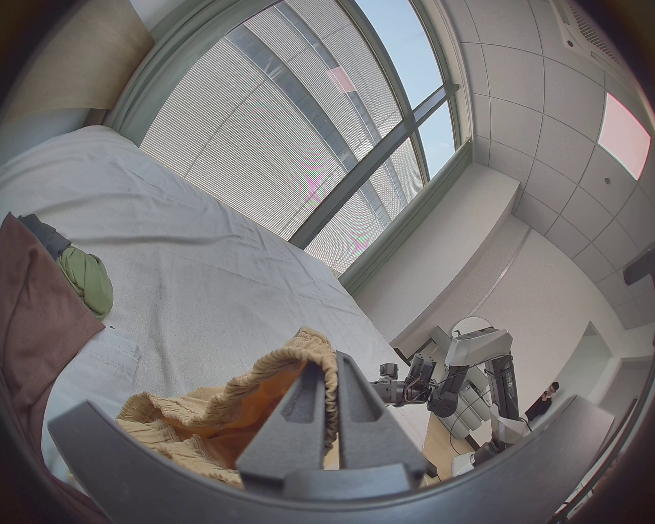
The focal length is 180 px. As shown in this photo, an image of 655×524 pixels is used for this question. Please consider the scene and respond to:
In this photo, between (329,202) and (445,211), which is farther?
(445,211)

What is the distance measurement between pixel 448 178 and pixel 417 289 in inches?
59.46

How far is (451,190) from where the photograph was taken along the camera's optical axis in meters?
2.044

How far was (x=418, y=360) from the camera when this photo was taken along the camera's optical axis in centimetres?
33.3

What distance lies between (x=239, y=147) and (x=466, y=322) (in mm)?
3183

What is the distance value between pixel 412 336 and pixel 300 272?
2.226 m

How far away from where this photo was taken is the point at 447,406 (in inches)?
10.80

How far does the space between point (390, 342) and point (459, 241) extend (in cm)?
144.9

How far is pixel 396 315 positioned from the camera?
6.285ft

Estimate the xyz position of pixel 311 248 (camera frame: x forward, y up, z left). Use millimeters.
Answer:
(1663, 135, 147)

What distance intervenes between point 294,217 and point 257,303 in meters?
1.078

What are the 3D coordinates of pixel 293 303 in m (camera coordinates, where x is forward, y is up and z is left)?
(0.663, -0.158, 0.129)

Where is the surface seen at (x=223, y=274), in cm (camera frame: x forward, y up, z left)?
(47.4, -3.6, 30.5)

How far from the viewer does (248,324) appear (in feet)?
1.334

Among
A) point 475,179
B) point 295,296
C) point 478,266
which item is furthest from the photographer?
point 478,266

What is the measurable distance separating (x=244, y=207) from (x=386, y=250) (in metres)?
1.573

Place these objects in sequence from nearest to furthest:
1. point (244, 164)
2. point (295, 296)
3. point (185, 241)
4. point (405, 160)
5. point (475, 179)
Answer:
1. point (185, 241)
2. point (295, 296)
3. point (244, 164)
4. point (405, 160)
5. point (475, 179)

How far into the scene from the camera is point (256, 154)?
986 mm

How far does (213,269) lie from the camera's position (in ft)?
1.485

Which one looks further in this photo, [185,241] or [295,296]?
[295,296]

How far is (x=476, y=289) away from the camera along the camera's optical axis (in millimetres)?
2106

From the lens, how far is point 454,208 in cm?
195.6
